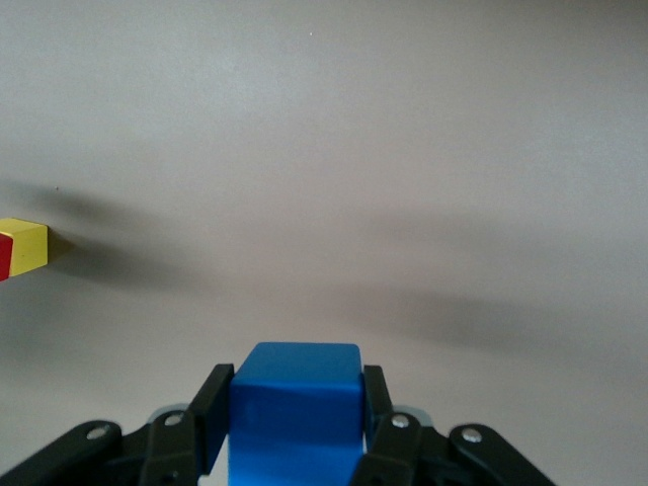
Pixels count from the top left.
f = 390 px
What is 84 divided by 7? Twelve
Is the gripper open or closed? The gripper is partly open, with its fingers around a blue block.
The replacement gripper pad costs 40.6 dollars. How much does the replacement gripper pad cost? It costs 40.6 dollars.
What's the distance between the yellow cube @ (27, 246) and the blue block @ (296, 415)? Reply in plain English. Straight-line distance, the yellow cube @ (27, 246) to the blue block @ (296, 415): 44.5 centimeters.
Now find how far the spot at (474, 134) is from the spot at (75, 159). Reply in plain English. The spot at (75, 159) and the spot at (474, 134) sit about 43.0 centimeters from each other.
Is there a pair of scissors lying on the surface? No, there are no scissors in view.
Given 30 centimeters, is the blue block @ (296, 415) nearer the camera than that? Yes.
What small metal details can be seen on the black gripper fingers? Round silver screw heads
